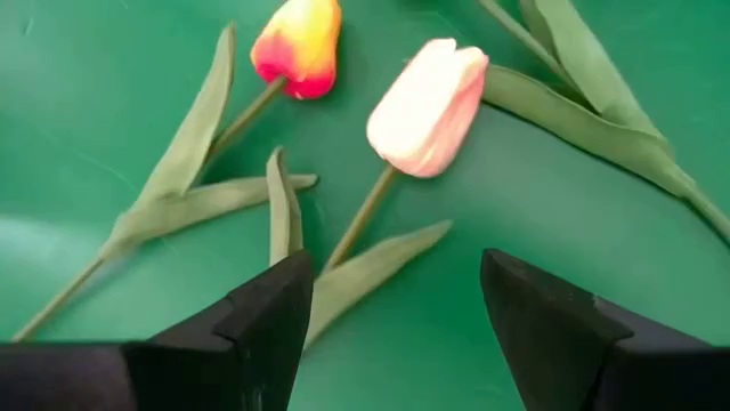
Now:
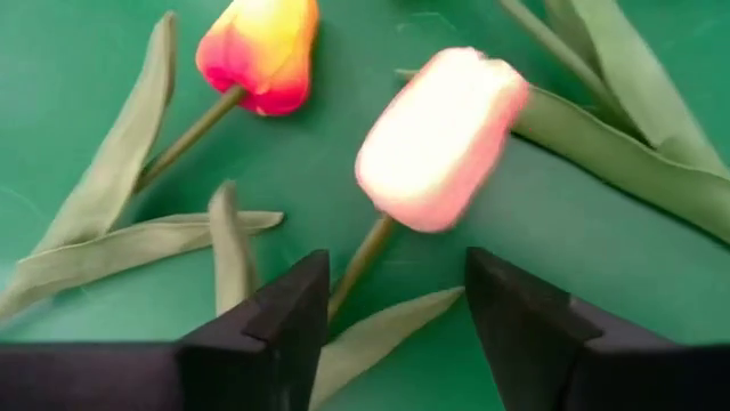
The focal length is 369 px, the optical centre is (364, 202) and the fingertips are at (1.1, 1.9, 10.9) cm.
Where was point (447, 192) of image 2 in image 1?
[434, 145]
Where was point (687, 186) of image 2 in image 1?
[623, 142]
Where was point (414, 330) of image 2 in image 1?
[414, 256]
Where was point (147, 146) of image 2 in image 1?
[216, 123]
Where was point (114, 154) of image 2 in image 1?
[190, 131]
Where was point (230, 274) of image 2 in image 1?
[278, 226]
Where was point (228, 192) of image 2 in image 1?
[279, 157]
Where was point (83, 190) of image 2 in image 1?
[168, 158]
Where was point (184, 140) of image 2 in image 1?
[242, 120]
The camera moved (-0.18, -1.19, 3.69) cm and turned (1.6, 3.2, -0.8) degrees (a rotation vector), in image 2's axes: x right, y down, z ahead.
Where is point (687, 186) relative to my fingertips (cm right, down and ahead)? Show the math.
Same point in image 1: (623, 142)
Lens distortion: small
Corrected for the turn = (623, 142) rotated by (-1.6, -3.2, 0.8) degrees = (593, 158)
Shift in x = 593 - 687 = -94 px
Pixels from centre = 593 - 364 = 229 px
Depth = (focal length * move right - pixels from centre * move ahead) / shift = (369 * (-0.18) - 229 * 3.69) / (-94) = (-66.42 - 845.01) / (-94) = -911.43 / (-94) = 9.7 cm
Right of the camera = (x - centre x) * depth / focal length = (687 - 364) * 9.7 / 369 = 8.5 cm
Down from the camera = (y - centre y) * depth / focal length = (186 - 202) * 9.7 / 369 = -0.4 cm
From the fingertips = (right, down, depth) - fingertips = (8.5, -0.4, 9.7) - (1.1, 1.9, 10.9) = (7.4, -2.3, -1.2) cm
If I closed now, would that point be between the fingertips? no
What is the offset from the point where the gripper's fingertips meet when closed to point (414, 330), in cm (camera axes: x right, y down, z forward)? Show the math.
Same point in image 1: (414, 256)
Lens distortion: small
Corrected for the turn = (414, 256) rotated by (-1.6, -3.2, 0.8) degrees = (392, 267)
Shift in y = 267 - 330 = -63 px
Pixels from centre = 267 - 202 = 65 px
Depth = (focal length * move down - pixels from centre * move ahead) / shift = (369 * (-1.19) - 65 * 3.69) / (-63) = (-439.11 - 239.85) / (-63) = -678.96 / (-63) = 10.8 cm
Right of the camera = (x - centre x) * depth / focal length = (414 - 364) * 10.8 / 369 = 1.5 cm
Down from the camera = (y - centre y) * depth / focal length = (330 - 202) * 10.8 / 369 = 3.7 cm
From the fingertips = (right, down, depth) - fingertips = (1.5, 3.7, 10.8) - (1.1, 1.9, 10.9) = (0.4, 1.8, -0.1) cm
If I closed now, would that point be between the fingertips? maybe
